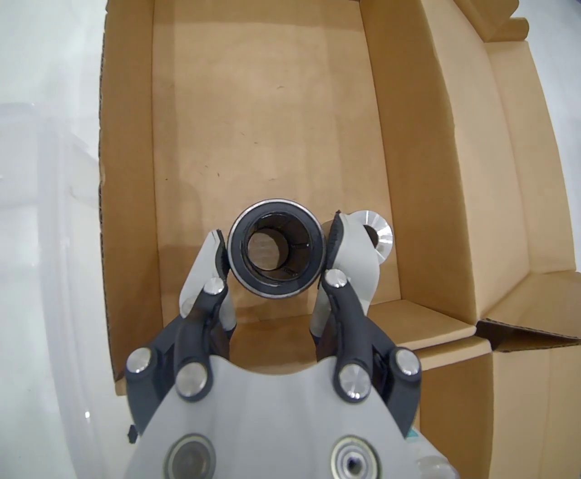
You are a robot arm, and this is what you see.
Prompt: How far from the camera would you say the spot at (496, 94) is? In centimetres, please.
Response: 23.5 cm

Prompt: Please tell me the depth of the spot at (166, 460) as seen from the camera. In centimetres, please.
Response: 4.3 cm

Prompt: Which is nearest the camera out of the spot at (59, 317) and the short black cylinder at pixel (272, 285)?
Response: the short black cylinder at pixel (272, 285)

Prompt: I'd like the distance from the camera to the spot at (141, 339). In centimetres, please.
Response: 13.0 cm

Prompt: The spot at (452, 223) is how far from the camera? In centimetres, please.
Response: 14.3 cm

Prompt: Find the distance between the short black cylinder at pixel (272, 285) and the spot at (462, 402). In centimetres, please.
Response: 18.5 cm

